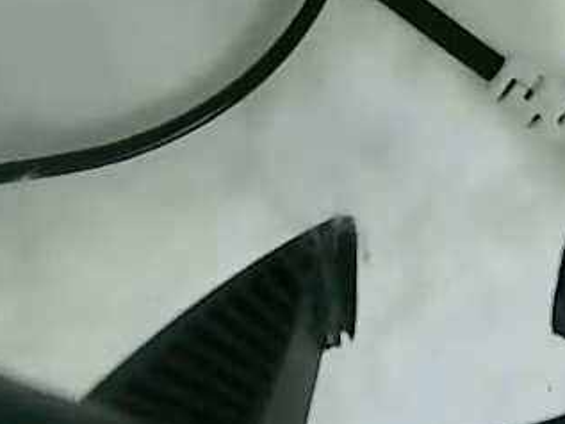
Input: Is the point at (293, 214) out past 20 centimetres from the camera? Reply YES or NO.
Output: NO.
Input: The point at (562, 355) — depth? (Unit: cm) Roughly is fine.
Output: Its depth is about 16 centimetres.
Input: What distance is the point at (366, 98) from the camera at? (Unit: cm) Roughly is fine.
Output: Looks like 14 centimetres.
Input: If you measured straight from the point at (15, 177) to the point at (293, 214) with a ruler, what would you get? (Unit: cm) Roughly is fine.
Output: Just about 5 centimetres.
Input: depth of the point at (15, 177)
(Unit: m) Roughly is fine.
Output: Maybe 0.15 metres.
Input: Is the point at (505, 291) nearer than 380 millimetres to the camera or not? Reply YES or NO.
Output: YES.
